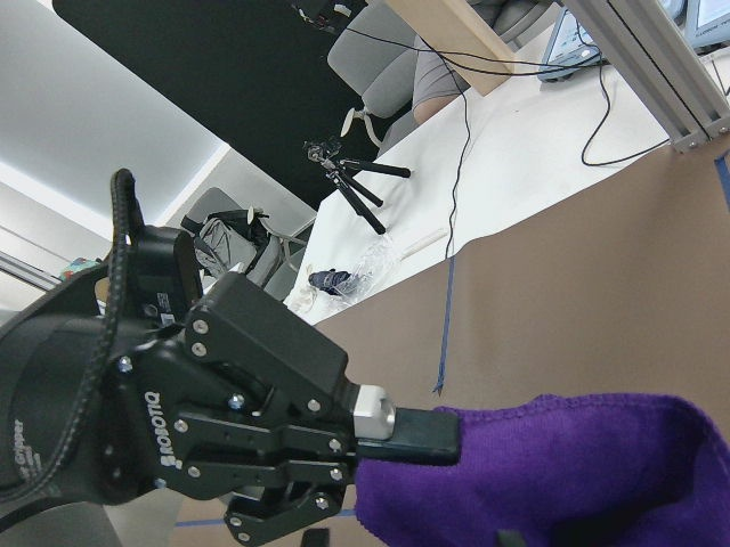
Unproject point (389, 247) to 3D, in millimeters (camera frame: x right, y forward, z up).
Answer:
(56, 1285, 59)

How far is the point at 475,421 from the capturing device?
0.230 meters

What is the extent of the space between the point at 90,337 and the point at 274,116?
2.807 m

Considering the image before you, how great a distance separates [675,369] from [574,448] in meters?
0.358

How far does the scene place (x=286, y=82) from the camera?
2.697 m

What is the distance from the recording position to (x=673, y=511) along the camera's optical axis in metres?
0.218

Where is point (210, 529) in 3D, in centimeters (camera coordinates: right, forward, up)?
(-31.5, 106.4, -52.1)

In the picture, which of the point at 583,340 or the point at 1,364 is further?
the point at 583,340

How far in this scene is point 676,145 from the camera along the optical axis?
614 millimetres

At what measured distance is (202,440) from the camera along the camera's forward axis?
21.5 centimetres

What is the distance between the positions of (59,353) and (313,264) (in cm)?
140.9

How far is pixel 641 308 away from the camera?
0.566 m

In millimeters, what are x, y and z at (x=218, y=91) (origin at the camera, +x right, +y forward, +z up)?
(-777, 2770, 947)

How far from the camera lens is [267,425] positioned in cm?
20.6

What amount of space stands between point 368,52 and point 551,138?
1535 mm

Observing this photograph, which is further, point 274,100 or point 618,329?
point 274,100

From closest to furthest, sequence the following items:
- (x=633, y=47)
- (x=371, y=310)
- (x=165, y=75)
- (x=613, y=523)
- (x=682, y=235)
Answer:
(x=613, y=523) → (x=633, y=47) → (x=682, y=235) → (x=371, y=310) → (x=165, y=75)

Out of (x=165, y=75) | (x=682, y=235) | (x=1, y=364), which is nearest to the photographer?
(x=1, y=364)

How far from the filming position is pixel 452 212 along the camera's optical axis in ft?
3.798

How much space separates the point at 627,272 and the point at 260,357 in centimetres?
53.3

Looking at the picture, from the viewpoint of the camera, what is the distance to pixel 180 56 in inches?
103.84

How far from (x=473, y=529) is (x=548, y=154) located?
88.8 cm
